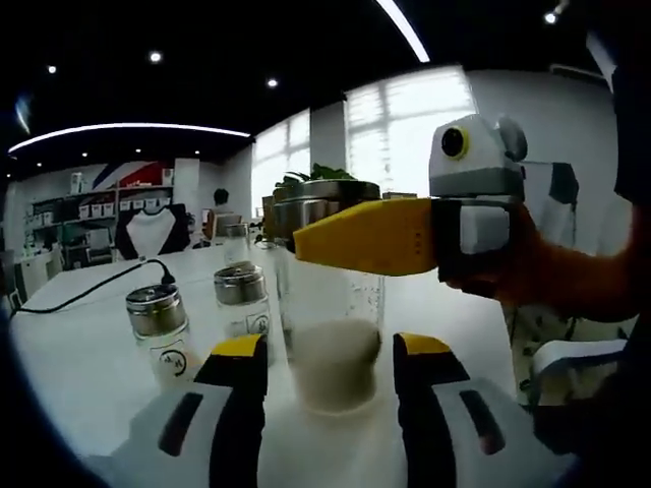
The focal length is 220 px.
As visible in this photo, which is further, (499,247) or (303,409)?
(303,409)

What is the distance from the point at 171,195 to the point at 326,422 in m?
5.277

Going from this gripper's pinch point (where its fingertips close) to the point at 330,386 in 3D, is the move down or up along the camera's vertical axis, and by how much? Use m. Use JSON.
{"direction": "down", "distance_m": 0.022}

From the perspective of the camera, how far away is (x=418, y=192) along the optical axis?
2177 millimetres

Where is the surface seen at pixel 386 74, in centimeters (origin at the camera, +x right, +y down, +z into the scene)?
(70.5, -219.7, 209.6)

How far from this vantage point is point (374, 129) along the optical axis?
237.6cm

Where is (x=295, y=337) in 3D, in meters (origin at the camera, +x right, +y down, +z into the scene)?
(-0.016, 0.042, 0.089)

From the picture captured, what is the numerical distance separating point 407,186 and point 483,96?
4.792 ft

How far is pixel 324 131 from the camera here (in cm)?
279.8

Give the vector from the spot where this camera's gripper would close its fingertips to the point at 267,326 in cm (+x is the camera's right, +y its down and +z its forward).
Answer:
(-5.3, 2.1, 4.1)

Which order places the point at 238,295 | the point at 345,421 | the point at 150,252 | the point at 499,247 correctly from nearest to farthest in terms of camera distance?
the point at 499,247 → the point at 345,421 → the point at 238,295 → the point at 150,252

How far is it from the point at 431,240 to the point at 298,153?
3.498 m

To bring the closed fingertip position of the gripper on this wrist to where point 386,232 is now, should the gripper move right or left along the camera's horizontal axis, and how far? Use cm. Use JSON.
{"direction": "right", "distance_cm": 1.9}

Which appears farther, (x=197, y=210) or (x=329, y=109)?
(x=197, y=210)

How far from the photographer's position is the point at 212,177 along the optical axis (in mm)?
4663

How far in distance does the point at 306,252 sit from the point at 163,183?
5.265 metres

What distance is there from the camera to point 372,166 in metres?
2.467

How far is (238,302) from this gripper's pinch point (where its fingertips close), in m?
0.075

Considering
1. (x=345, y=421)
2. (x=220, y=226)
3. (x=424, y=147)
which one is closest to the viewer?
(x=345, y=421)

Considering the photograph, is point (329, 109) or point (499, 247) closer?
point (499, 247)

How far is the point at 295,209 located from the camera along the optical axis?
80 millimetres

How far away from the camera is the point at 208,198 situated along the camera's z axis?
457.6cm

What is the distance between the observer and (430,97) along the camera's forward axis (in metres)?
1.856

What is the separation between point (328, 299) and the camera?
0.082 meters

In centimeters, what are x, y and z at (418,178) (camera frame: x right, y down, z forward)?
(95.1, -70.7, 214.7)

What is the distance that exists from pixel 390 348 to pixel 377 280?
140mm

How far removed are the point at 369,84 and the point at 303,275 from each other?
3.114 metres
